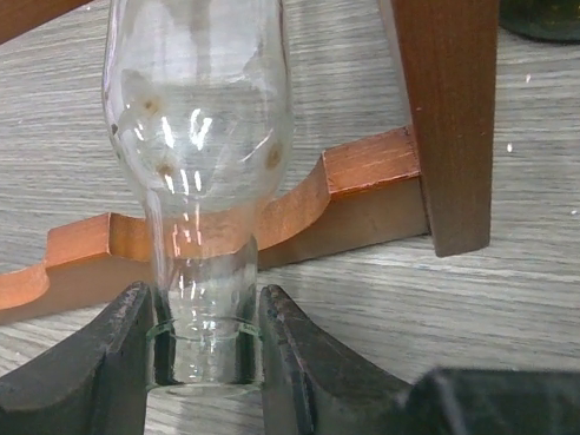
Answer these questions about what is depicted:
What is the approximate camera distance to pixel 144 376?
0.121 m

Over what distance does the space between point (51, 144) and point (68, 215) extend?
1.99 inches

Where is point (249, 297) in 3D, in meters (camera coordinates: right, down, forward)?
(-0.011, 0.021, 0.135)

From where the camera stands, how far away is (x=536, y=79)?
182 millimetres

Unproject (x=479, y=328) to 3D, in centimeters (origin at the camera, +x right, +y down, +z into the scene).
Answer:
(5.2, 3.1, 15.1)

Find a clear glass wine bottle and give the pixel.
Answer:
[199, 129]

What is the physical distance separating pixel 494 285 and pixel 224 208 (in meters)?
0.081

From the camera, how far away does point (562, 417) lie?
0.114ft

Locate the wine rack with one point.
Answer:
[65, 246]

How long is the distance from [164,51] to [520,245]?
114 millimetres

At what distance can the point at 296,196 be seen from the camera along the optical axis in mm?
156

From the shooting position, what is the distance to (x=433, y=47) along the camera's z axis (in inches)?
3.53

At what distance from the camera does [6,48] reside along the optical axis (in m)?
0.310

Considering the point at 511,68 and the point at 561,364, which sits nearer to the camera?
the point at 561,364

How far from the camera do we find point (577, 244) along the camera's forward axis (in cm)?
15.4

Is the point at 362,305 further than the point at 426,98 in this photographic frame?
Yes

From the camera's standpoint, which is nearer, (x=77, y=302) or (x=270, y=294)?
(x=270, y=294)

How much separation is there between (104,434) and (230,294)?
0.186 ft

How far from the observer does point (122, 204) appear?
0.710 ft
